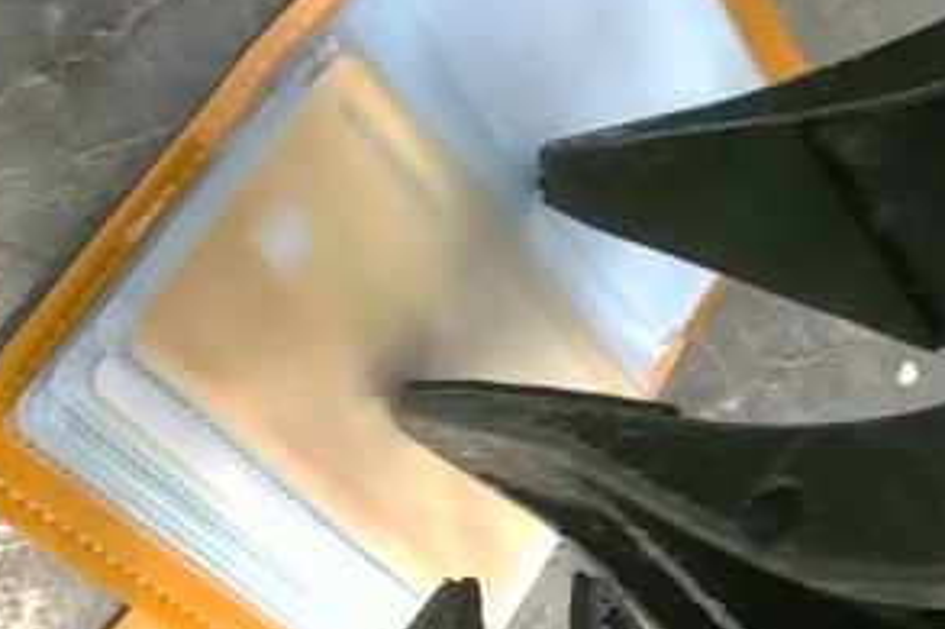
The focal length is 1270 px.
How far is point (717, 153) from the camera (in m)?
0.186
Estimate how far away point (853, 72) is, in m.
0.172
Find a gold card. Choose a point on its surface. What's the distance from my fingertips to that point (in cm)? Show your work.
Where the fingertips would meet: at (521, 619), depth ≈ 14.9 cm
Gold card: at (359, 272), depth ≈ 20.0 cm
Ahead = object depth - fingertip depth = 20.0 - 14.9 = 5.1 cm
Right of the fingertips ≈ -2.6 cm
Down from the fingertips ≈ -4.8 cm
Straight-line distance = sqrt(ahead^2 + right^2 + down^2) = sqrt(5.1^2 + (-2.6)^2 + (-4.8)^2) = 7.5 cm
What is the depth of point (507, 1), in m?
0.211
